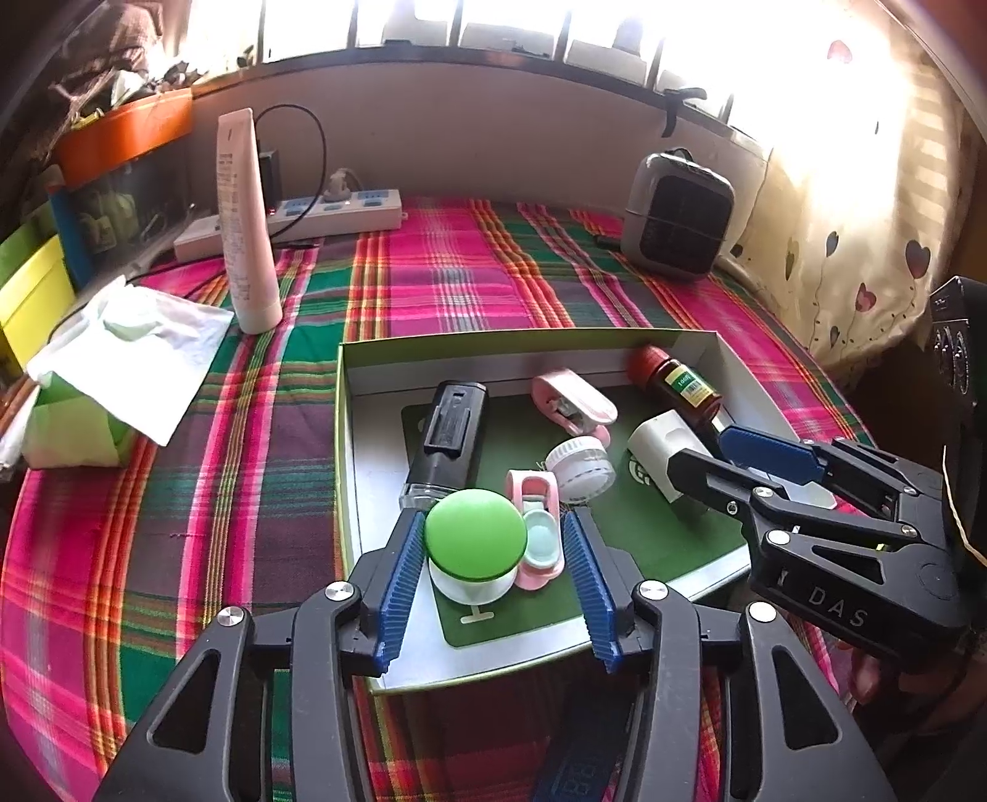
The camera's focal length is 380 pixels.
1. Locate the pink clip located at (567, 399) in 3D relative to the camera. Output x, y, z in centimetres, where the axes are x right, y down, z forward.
(3.6, -1.0, 18.1)
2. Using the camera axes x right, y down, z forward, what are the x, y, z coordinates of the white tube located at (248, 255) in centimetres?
(-14.3, -9.7, 17.4)
